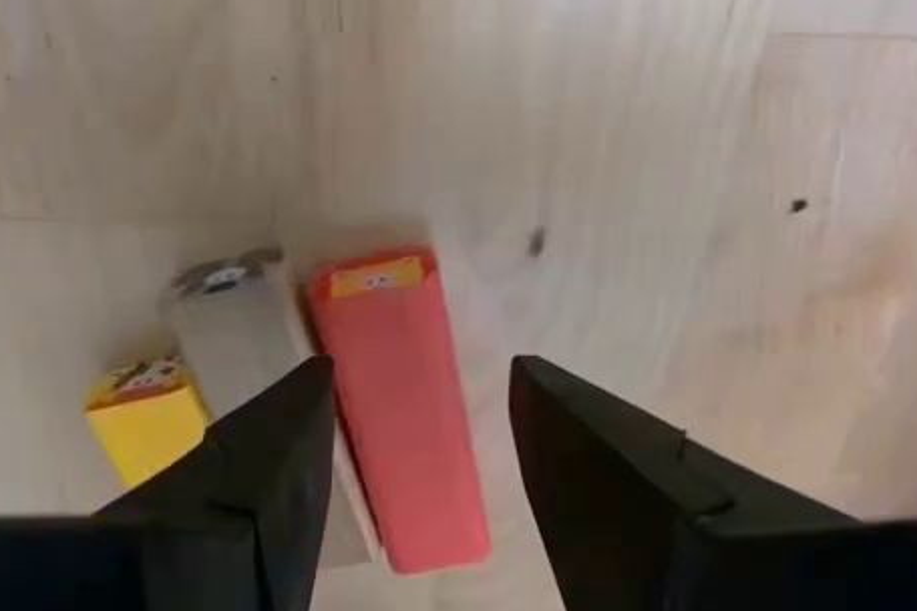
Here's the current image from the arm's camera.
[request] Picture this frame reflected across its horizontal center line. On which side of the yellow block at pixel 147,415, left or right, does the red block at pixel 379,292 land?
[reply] right
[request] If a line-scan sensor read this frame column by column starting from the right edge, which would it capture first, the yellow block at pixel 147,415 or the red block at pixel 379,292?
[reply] the red block
